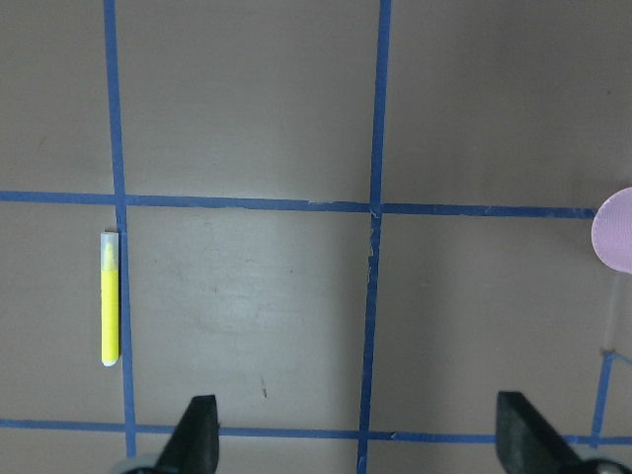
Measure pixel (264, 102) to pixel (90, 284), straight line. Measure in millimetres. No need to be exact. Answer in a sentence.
The distance from pixel (264, 102) to pixel (90, 284) is 257 mm.

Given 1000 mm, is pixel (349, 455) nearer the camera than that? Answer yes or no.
Yes

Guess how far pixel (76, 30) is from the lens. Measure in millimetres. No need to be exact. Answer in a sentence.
The range from the camera to pixel (76, 30) is 420 mm.

